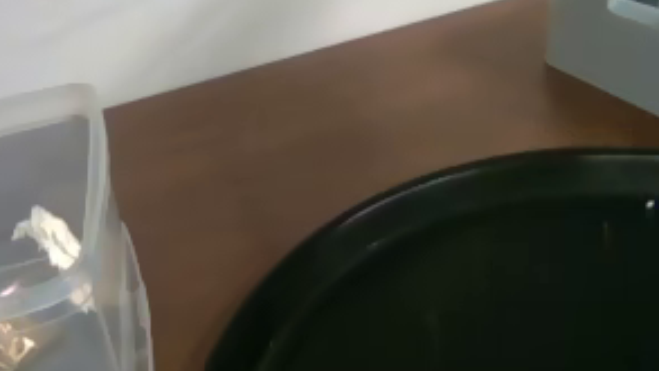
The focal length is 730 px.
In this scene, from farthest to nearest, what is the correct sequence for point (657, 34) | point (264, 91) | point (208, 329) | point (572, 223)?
point (264, 91) → point (657, 34) → point (572, 223) → point (208, 329)

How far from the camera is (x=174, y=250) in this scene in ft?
1.42

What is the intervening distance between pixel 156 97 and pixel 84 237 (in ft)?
1.23

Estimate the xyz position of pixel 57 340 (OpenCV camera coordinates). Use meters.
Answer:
(-0.094, 0.053, 0.250)

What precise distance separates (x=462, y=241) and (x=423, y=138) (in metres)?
0.12

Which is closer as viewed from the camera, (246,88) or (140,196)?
(140,196)

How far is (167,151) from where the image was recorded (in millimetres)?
535

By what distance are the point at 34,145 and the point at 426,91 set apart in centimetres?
29.5

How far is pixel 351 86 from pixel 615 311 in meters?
0.30

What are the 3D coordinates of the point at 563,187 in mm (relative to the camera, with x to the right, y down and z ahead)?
(132, 1, 416)

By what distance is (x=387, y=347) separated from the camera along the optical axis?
1.116 ft

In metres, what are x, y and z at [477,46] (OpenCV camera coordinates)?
(0.126, -0.119, 0.622)

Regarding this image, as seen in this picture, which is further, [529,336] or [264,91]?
[264,91]

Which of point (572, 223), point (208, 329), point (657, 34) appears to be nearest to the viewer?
point (208, 329)

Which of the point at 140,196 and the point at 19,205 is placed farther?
the point at 140,196

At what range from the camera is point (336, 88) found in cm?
58.6

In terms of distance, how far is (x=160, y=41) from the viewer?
60.6cm

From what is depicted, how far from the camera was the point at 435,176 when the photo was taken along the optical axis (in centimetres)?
41.8

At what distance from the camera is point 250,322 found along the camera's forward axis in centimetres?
34.5

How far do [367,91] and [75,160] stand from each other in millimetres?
255

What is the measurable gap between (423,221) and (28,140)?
0.22 meters

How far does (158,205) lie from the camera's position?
0.48 metres

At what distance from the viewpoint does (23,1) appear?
552mm
